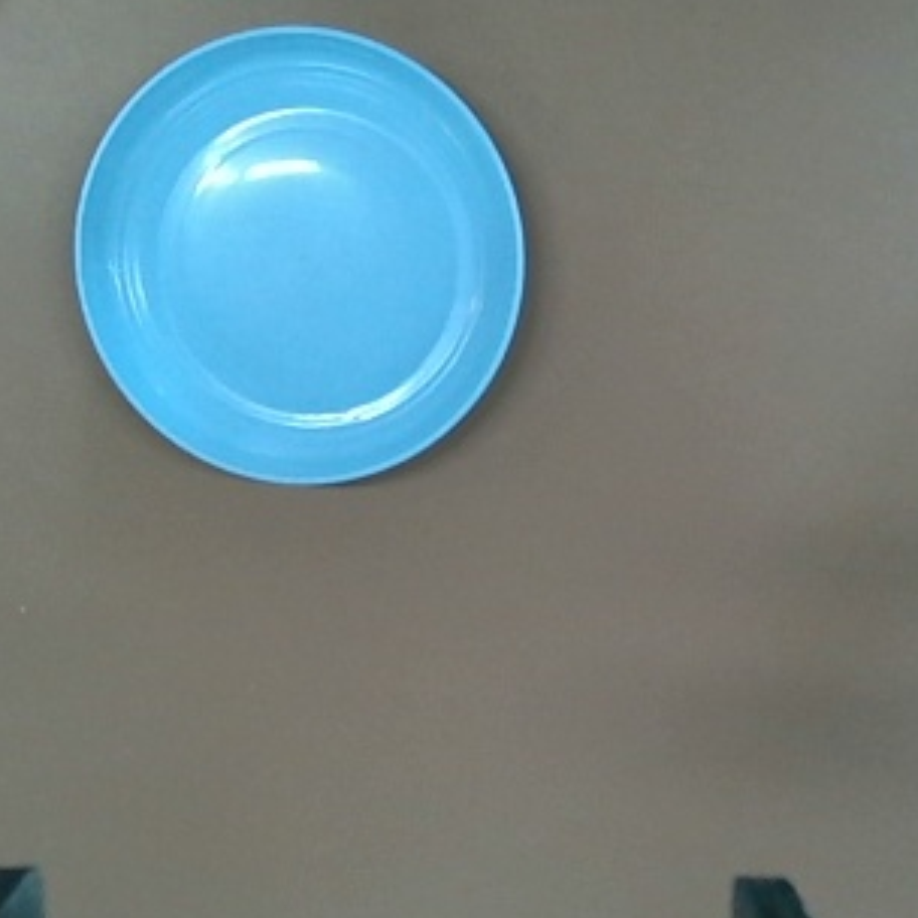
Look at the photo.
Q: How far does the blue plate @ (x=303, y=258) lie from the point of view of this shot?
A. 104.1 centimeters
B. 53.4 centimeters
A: B
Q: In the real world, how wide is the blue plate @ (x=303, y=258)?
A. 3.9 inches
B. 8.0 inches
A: B
